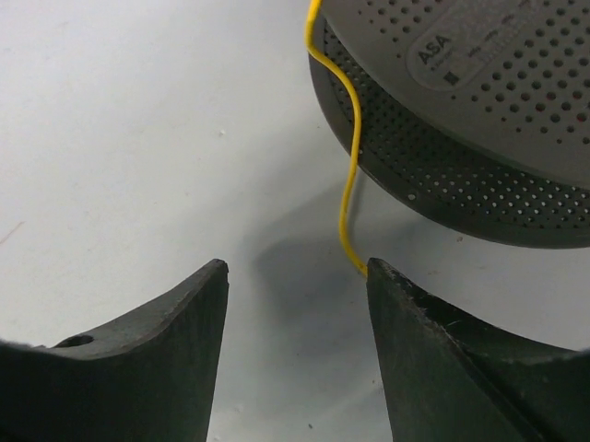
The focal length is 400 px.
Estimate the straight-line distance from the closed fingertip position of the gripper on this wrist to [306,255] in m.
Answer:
0.017

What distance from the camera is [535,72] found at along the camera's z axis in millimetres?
107

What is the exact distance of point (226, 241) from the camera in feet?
0.557

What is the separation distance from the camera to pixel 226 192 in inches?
6.93

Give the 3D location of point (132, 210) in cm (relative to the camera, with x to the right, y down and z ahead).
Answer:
(-7.3, -0.5, 17.7)

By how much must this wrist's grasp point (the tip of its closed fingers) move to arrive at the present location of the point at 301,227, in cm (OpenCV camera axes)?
(0.2, -1.5, 1.9)

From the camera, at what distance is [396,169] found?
168 millimetres

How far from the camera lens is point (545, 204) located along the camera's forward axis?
0.160 metres

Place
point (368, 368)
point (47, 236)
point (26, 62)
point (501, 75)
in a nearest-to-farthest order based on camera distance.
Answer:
point (501, 75) → point (368, 368) → point (47, 236) → point (26, 62)

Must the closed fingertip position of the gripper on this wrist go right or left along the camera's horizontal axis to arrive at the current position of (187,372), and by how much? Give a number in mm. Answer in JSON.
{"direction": "left", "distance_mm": 27}

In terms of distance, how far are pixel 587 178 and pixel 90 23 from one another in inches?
9.13

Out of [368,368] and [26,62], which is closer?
[368,368]

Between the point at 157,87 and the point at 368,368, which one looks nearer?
the point at 368,368

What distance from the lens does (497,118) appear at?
0.104 m

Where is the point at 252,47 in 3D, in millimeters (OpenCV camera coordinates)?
(-21, -86, 196)

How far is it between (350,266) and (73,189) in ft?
0.430

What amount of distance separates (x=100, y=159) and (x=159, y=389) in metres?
0.141

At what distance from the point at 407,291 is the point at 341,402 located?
6.5cm

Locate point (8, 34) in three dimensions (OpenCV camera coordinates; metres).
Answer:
(-0.153, -0.100, 0.211)

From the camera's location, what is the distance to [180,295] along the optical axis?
105 mm

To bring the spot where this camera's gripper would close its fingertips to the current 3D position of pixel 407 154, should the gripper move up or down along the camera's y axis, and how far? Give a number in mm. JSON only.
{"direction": "up", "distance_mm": 47}

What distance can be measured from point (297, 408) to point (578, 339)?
4.33 inches

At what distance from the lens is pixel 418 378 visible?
0.088 meters

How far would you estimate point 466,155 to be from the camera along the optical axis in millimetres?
168

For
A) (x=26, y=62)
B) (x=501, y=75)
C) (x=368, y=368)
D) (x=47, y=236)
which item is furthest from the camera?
(x=26, y=62)

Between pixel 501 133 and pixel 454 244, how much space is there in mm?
68
